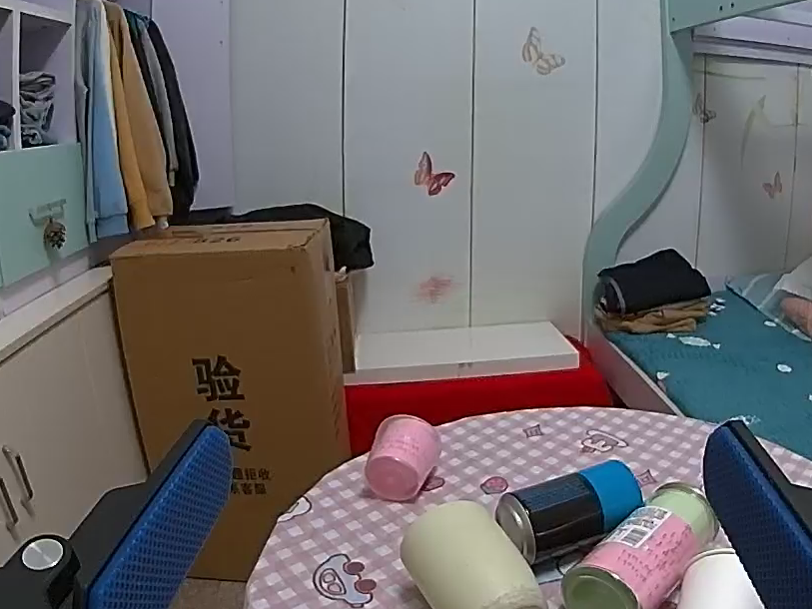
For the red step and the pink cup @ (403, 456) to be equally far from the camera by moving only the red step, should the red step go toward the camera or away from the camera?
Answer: toward the camera
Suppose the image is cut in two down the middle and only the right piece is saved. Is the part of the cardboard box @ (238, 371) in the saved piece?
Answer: no
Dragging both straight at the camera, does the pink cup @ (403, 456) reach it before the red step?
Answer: yes
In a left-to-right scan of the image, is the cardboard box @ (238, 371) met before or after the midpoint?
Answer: before
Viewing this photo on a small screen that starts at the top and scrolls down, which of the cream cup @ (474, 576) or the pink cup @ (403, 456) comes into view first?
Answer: the pink cup
